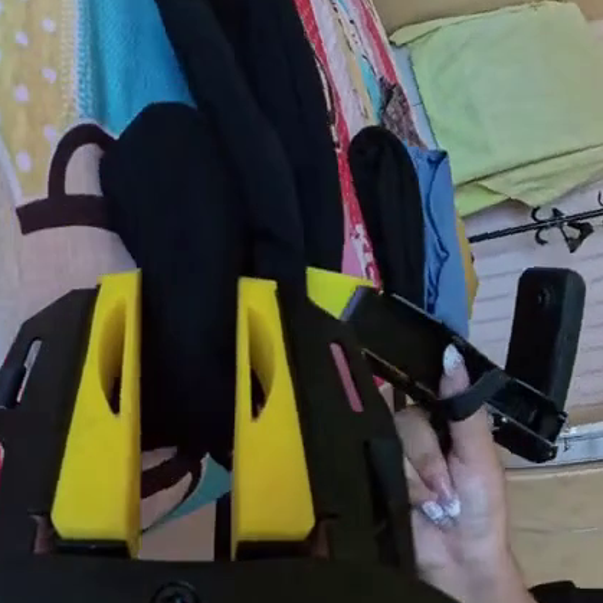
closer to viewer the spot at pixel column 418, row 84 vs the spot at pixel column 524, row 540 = The spot at pixel column 524, row 540.
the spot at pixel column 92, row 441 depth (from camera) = 6.8 centimeters.
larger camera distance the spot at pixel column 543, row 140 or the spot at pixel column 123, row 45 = The spot at pixel column 543, row 140.
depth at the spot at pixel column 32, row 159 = 13.2 centimeters.
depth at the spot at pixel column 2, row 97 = 12.1 centimeters.
